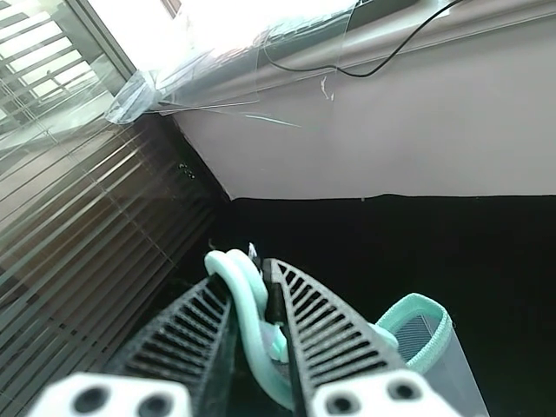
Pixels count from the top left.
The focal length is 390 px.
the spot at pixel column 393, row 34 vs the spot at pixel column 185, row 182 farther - the spot at pixel column 185, row 182
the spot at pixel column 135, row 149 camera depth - 74.8 cm
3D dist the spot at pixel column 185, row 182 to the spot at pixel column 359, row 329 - 77.3 cm
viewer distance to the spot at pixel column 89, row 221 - 68.5 cm
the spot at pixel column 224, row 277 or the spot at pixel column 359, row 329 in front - the spot at pixel column 359, row 329
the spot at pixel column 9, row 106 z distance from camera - 59.7 cm
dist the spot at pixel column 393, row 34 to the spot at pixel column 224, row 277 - 37.2 cm
